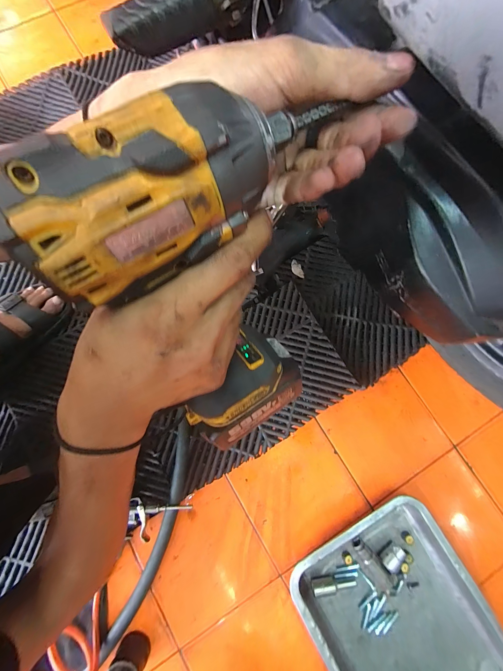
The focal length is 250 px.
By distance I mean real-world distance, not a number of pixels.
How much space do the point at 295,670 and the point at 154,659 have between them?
0.24 m

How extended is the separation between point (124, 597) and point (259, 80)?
68.0 cm

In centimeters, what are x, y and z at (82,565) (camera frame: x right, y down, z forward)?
(-14.5, 19.8, 21.2)

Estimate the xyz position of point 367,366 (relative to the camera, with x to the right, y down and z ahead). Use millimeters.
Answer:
(234, 63, 497)

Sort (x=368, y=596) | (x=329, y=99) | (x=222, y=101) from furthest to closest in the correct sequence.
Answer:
(x=368, y=596) → (x=329, y=99) → (x=222, y=101)

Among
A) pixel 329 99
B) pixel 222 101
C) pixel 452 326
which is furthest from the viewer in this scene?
pixel 452 326

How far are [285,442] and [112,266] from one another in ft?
1.53

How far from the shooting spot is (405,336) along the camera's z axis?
503 millimetres

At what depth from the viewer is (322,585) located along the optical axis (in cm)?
41.6

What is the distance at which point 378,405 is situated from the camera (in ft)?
1.60

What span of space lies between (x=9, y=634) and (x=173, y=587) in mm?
297

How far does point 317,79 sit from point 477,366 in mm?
459

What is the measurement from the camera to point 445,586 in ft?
1.39

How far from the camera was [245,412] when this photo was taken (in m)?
0.23

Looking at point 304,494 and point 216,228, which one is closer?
point 216,228

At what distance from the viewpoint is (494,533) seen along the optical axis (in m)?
0.48

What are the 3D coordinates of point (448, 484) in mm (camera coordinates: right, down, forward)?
(446, 337, 560)

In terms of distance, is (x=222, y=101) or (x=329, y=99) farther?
(x=329, y=99)

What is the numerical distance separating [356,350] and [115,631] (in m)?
0.63

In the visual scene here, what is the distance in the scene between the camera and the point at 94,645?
381 mm

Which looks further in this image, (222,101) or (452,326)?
(452,326)

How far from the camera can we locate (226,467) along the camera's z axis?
457mm

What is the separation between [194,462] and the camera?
0.46m
